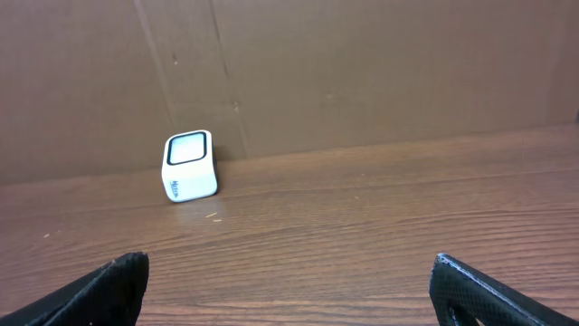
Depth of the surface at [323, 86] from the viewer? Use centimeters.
Approximately 58.0 centimeters.
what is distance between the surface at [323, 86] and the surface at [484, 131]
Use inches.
Best guess: 13.4 inches.
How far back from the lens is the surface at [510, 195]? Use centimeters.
Around 39.9 centimeters.
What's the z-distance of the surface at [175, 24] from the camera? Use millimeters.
Maybe 551 millimeters.
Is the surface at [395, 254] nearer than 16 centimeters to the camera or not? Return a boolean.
false
